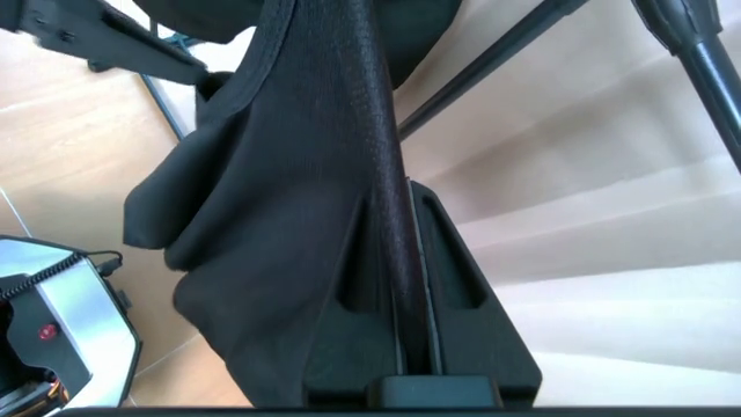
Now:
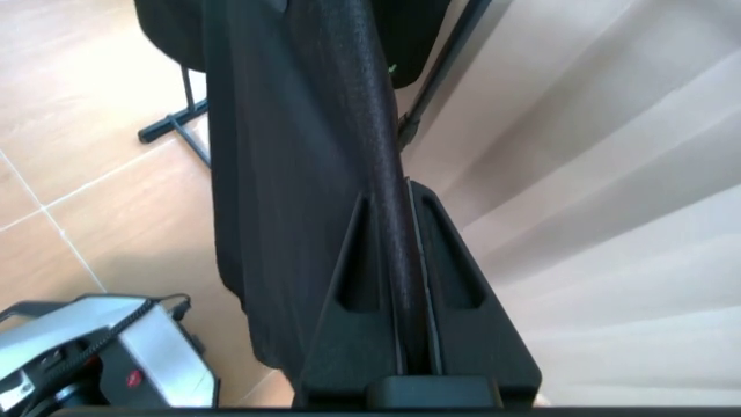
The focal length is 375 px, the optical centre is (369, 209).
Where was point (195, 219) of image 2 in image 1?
[139, 167]
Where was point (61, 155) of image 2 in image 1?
out of view
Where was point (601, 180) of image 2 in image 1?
[542, 230]
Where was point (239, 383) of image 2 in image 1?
[160, 346]
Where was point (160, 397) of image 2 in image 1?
[74, 354]
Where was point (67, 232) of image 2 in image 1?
out of view
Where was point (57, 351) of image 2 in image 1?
out of view
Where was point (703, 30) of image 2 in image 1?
[659, 134]
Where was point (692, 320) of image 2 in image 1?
[584, 362]
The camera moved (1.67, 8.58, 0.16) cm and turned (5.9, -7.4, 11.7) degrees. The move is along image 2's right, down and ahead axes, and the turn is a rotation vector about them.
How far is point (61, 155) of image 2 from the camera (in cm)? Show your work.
Match in image 1: out of view, so can't triangulate
Estimated depth ≈ 113.5 cm
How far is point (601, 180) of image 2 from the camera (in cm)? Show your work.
Match in image 1: (542, 230)
Lens distortion: small
Corrected for the turn = (542, 230) rotated by (-5.9, 7.4, -11.7) degrees = (611, 228)
Parallax in y = 228 − 180 = 48 px
Pixels from centre = 228 − 209 = 19 px
Depth = (focal length × move down − pixels from centre × move ahead) ÷ parallax = (375 × 8.58 − 19 × 0.16) ÷ 48 = (3217.5 − 3.04) ÷ 48 = 3214.46 ÷ 48 = 67.0 cm
